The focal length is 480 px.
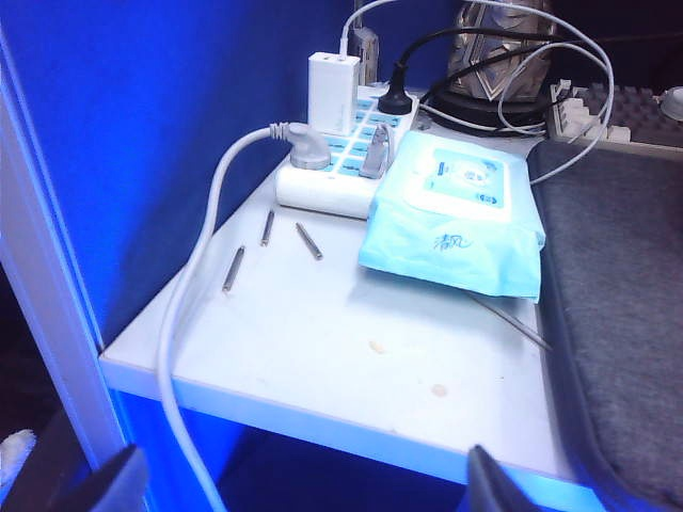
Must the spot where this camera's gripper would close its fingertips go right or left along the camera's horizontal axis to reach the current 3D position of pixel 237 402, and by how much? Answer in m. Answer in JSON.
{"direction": "left", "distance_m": 0.053}

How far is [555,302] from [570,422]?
3.42 inches

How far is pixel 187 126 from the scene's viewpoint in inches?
13.05

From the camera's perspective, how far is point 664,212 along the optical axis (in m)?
0.415

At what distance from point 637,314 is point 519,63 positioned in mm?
380

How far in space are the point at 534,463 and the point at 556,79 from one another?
574 millimetres

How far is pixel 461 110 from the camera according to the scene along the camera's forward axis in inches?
23.76

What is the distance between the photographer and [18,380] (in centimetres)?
91.8

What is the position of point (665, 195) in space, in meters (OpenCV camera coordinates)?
(0.286, -0.056, 0.442)

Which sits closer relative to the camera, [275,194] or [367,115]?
[275,194]

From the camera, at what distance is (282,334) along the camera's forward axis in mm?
304

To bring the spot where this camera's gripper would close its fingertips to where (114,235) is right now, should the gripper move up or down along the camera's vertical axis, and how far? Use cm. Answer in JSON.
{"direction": "up", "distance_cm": 5.1}

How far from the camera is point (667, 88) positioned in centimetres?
65.2

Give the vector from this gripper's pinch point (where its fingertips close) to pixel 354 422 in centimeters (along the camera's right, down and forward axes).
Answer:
(1.1, 4.9, 15.9)

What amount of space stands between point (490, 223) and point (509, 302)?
5.7 cm

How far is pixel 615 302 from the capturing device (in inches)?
12.07

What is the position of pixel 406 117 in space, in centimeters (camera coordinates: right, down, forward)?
(6.2, -15.6, 54.2)

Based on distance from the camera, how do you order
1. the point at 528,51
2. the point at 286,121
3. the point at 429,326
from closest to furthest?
the point at 429,326, the point at 286,121, the point at 528,51

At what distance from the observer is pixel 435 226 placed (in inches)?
12.58

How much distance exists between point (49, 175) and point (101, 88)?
0.179ft

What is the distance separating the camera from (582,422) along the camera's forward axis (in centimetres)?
22.7

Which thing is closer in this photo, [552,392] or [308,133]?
[552,392]

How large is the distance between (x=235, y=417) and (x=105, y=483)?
0.658 ft

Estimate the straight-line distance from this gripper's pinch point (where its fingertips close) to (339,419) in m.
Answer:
0.167

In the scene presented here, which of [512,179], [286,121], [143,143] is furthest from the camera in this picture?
[286,121]

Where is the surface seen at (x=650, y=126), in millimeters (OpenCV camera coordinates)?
(336, -147, 545)

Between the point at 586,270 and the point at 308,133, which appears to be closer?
the point at 586,270
